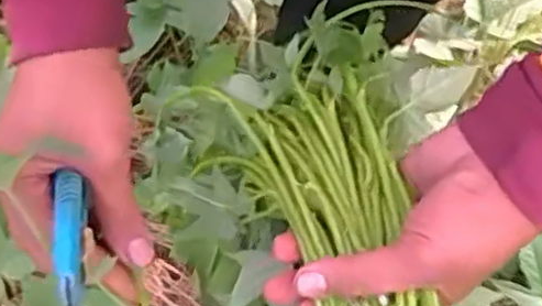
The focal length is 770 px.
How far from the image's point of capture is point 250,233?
49.8cm

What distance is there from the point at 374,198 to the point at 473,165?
0.221 ft

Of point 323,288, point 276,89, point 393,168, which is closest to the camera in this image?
point 323,288

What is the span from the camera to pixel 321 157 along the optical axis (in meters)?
0.461

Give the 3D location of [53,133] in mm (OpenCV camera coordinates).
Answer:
(-101, -9, 350)

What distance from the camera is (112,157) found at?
0.363 m

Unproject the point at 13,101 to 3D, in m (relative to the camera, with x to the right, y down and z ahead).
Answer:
(-0.124, -0.025, 0.362)

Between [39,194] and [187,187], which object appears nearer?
[39,194]

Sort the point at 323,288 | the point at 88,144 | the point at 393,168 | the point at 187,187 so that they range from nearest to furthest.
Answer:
the point at 88,144 → the point at 323,288 → the point at 393,168 → the point at 187,187

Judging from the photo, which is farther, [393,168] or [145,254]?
[393,168]

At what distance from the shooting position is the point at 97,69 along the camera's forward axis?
369 millimetres

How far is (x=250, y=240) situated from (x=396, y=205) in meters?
0.111

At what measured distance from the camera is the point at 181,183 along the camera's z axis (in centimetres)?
49.4

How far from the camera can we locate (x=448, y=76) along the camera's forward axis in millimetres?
562

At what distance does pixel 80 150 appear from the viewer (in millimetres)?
354

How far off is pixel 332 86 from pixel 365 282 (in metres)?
0.155

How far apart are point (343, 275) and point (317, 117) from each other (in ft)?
0.412

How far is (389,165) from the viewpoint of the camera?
1.448 feet

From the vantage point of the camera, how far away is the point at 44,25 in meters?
0.362

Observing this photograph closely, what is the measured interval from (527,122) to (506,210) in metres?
0.042

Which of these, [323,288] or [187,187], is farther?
[187,187]

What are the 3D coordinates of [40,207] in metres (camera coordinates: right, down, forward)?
(-0.111, 0.026, 0.361)

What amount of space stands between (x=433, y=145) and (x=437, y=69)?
159 mm
